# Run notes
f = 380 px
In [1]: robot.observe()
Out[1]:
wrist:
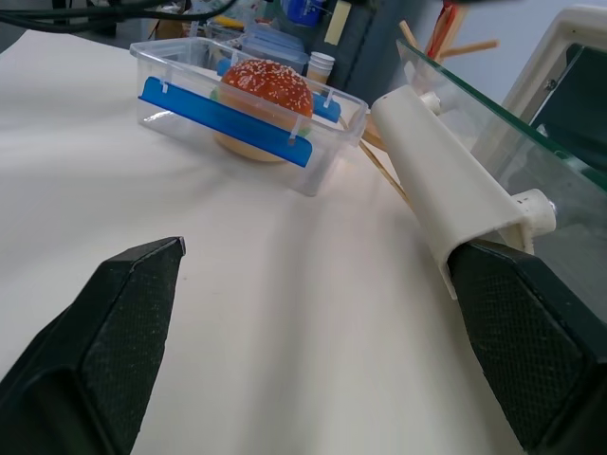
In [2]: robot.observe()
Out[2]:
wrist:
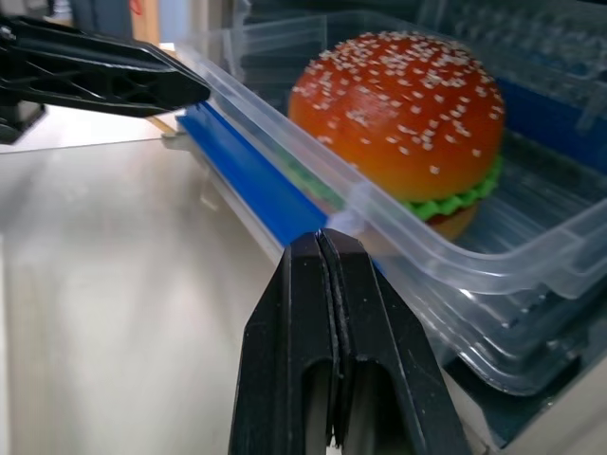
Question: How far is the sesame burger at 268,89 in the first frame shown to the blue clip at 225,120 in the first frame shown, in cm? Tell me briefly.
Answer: roughly 5 cm

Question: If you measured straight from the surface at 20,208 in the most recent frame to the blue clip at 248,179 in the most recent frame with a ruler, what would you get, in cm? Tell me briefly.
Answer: Approximately 19 cm.

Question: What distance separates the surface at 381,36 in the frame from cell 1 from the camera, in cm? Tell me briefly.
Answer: About 93 cm from the camera.

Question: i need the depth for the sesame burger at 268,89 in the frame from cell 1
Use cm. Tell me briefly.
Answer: About 32 cm from the camera.

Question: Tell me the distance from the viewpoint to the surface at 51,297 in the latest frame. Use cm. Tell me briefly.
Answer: About 19 cm from the camera.

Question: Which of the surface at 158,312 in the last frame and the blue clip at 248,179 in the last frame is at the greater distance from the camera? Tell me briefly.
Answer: The surface at 158,312 in the last frame is farther.

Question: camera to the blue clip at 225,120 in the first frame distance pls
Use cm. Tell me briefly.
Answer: That's 30 cm.

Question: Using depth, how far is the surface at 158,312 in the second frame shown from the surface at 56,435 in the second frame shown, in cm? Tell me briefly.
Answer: Approximately 7 cm.

